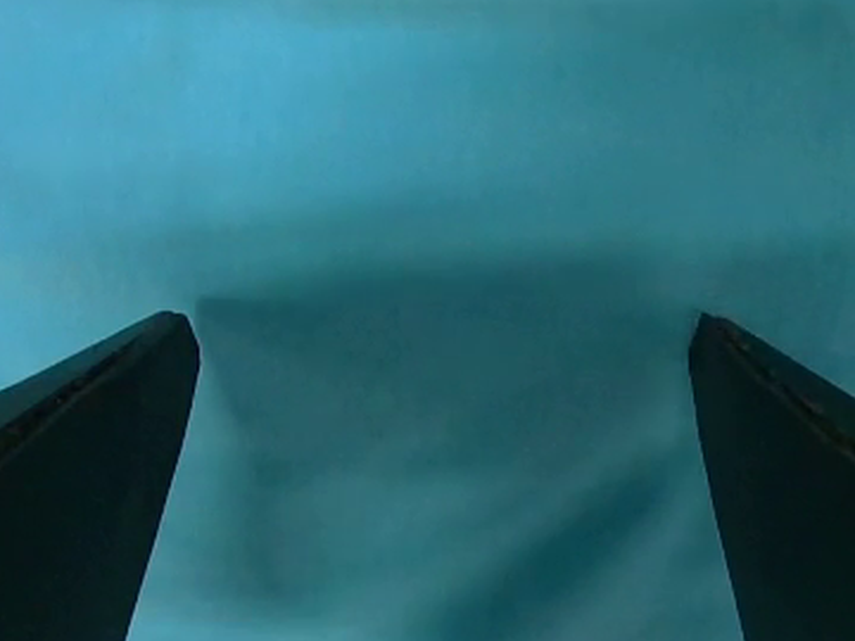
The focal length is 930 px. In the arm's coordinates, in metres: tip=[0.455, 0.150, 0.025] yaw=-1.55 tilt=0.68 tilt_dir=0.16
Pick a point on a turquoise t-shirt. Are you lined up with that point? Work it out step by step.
Turquoise t-shirt: at (445, 193)
Going straight down, the gripper lands at: (449, 324)
Gap right in the picture ≈ -0.001 m
Gap up in the picture ≈ 0.023 m
Picture right, in the arm's axes = (cos(yaw), sin(yaw)) = (cos(-1.55), sin(-1.55)) = (0.021, -1.000)
Picture up, in the arm's axes = (-sin(yaw), cos(yaw)) = (1.000, 0.021)
Move = gap right × picture right + gap up × picture up = -0.001 × (0.021, -1.000) + 0.023 × (1.000, 0.021) = (0.023, 0.001) m
Target = tip + move = (0.455, 0.150) + (0.023, 0.001) = (0.478, 0.151) m
Length of the move = √(0.023² + 0.001²) = 0.023 m
Lined up (within 0.02 m)? 0.023 ≥ 0.02, so no
